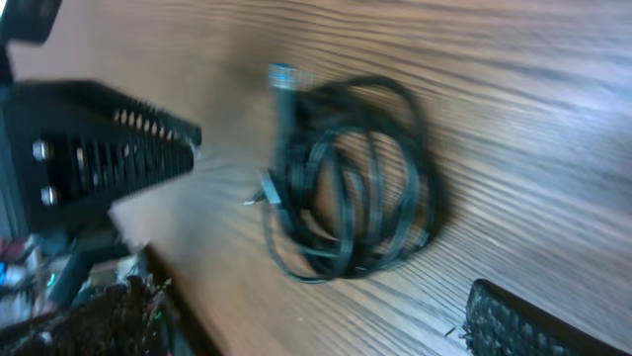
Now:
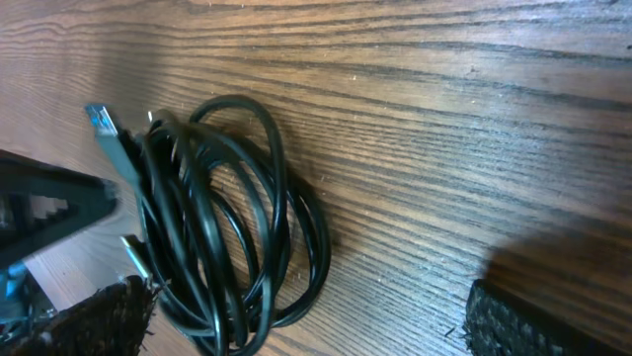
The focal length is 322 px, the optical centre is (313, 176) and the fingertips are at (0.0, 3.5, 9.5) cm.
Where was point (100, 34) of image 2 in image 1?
[250, 6]
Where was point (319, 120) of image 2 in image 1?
[466, 104]
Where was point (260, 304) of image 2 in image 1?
[392, 242]
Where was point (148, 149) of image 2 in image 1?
[313, 106]
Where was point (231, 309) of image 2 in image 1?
[370, 238]
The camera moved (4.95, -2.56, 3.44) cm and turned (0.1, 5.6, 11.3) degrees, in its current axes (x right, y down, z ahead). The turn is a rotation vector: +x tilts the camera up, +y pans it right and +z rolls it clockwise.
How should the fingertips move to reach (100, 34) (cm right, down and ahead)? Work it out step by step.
Same point in image 1: (250, 6)
Lens distortion: small
Without the rotation = (250, 6) rotated by (-0.1, -5.6, -11.3) degrees = (183, 21)
Shift in x = 183 − 100 = 83 px
Pixels from centre = 183 − 313 = -130 px
Depth = (focal length × move right − pixels from centre × move ahead) ÷ shift = (322 × 4.95 − (-130) × 3.44) ÷ 83 = (1593.9 − (-447.2)) ÷ 83 = 2041.1 ÷ 83 = 24.6 cm
Right of the camera ≈ -16.5 cm
Down from the camera ≈ -11.0 cm
From the fingertips = (right, down, depth) − fingertips = (-16.5, -11.0, 24.6) − (0.0, 3.5, 9.5) = (-16.5, -14.5, 15.1) cm
Between the fingers? no
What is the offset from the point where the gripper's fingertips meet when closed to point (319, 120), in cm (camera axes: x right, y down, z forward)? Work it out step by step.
Same point in image 1: (466, 104)
Lens distortion: small
Without the rotation = (466, 104) rotated by (-0.1, -5.6, -11.3) degrees = (413, 83)
Shift in x = 413 − 319 = 94 px
Pixels from centre = 413 − 313 = 100 px
Depth = (focal length × move right − pixels from centre × move ahead) ÷ shift = (322 × 4.95 − 100 × 3.44) ÷ 94 = (1593.9 − 344) ÷ 94 = 1249.9 ÷ 94 = 13.3 cm
Right of the camera = (x − centre x) × depth ÷ focal length = (319 − 313) × 13.3 ÷ 322 = 0.2 cm
Down from the camera = (y − centre y) × depth ÷ focal length = (120 − 176) × 13.3 ÷ 322 = -2.3 cm
From the fingertips = (right, down, depth) − fingertips = (0.2, -2.3, 13.3) − (0.0, 3.5, 9.5) = (0.2, -5.8, 3.8) cm
Between the fingers? no
